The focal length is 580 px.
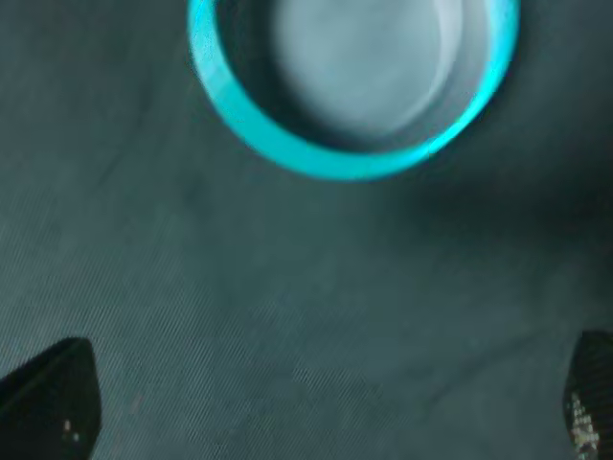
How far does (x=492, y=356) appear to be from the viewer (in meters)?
0.32

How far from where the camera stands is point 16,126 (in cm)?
29.4

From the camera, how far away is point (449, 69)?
0.28 m

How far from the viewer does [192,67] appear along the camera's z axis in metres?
0.28

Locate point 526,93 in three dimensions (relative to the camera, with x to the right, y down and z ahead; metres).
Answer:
(0.103, -0.067, 0.281)

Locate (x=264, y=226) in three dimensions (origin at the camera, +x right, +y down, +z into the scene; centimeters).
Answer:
(-2.4, -0.4, 30.3)

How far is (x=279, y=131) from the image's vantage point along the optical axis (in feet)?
0.88

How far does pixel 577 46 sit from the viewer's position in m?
0.28

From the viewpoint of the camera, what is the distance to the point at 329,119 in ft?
0.95

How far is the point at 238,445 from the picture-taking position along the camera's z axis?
341 millimetres

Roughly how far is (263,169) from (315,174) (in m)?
0.03

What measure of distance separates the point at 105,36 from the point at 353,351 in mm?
204

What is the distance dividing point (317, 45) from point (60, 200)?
15.3cm

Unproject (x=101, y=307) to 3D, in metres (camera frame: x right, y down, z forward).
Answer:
(-0.115, 0.040, 0.319)

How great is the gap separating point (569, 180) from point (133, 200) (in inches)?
8.70

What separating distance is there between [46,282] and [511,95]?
25.9cm

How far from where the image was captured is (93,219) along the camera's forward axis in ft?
1.00

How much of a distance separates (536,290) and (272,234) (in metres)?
0.14
